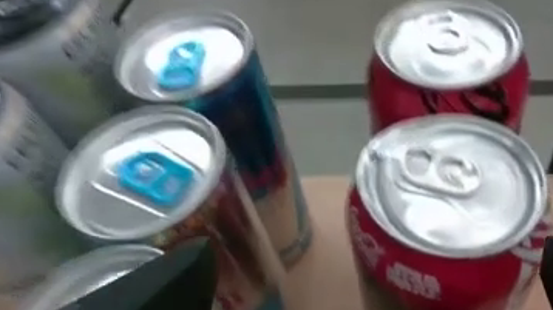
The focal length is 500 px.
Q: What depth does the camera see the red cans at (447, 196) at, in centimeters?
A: 13.7 cm
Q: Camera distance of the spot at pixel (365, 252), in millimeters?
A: 147 mm
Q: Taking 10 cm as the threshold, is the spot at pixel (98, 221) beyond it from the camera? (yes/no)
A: yes
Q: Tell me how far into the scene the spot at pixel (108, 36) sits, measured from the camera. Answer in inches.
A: 8.2 in
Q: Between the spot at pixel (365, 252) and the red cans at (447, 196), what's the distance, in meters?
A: 0.029 m
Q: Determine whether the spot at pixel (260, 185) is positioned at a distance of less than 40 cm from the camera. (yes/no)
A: yes
